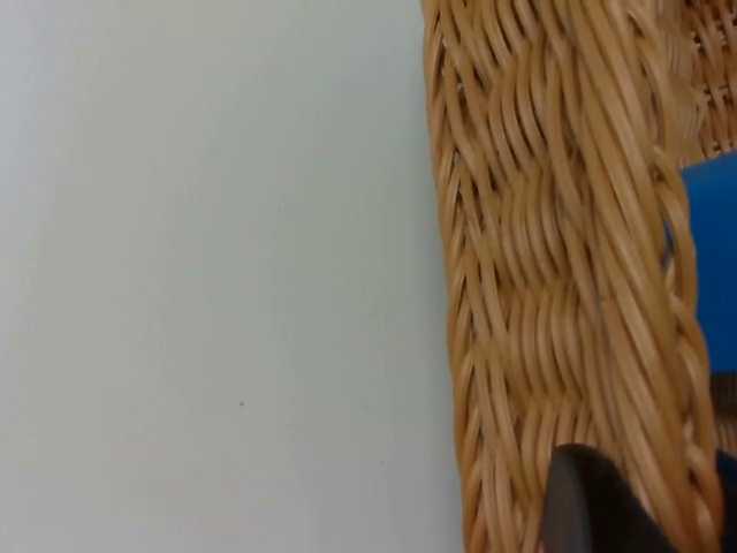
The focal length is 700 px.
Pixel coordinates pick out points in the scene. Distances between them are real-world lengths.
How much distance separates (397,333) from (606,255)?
0.472ft

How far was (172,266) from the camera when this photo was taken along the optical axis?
22.3 centimetres

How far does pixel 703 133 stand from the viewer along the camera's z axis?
0.262 metres

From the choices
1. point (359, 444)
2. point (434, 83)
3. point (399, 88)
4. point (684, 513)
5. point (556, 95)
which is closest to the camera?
point (684, 513)

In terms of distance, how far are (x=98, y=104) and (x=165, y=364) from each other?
8.5 centimetres

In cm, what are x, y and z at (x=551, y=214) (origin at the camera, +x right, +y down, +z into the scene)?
(3.6, -1.5, 14.4)

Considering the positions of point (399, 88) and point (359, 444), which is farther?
point (399, 88)

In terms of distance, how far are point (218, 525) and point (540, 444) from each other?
0.374 feet

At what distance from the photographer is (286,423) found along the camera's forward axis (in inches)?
9.00

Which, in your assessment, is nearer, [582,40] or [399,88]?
[582,40]

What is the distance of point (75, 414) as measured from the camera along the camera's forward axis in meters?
0.197

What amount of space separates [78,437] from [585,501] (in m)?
0.150

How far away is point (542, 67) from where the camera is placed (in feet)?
0.496

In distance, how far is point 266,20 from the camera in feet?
0.872

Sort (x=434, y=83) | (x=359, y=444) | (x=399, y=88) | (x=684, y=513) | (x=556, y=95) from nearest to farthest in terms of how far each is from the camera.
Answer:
(x=684, y=513) → (x=556, y=95) → (x=434, y=83) → (x=359, y=444) → (x=399, y=88)

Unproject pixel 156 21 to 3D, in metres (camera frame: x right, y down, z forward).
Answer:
(-0.073, -0.091, 0.241)

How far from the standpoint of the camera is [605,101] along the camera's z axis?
119 mm

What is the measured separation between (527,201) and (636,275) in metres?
0.043

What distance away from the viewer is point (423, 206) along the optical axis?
0.274 m

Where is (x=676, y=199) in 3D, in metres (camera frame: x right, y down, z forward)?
(0.050, -0.015, 0.118)

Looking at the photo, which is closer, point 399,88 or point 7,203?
point 7,203

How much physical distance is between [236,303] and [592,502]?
0.157 metres

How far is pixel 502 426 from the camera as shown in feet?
0.485
